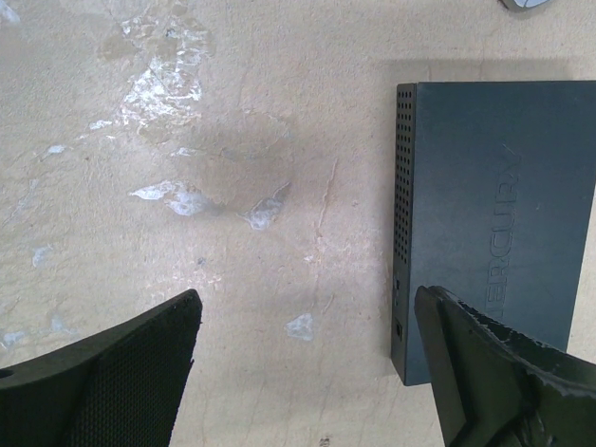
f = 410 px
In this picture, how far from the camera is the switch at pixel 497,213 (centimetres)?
19.2 cm
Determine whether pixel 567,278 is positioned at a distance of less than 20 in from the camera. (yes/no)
Yes
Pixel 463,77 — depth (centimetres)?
19.7 cm
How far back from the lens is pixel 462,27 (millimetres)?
190 mm
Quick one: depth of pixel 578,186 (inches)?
7.5 in
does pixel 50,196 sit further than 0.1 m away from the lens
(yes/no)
Yes
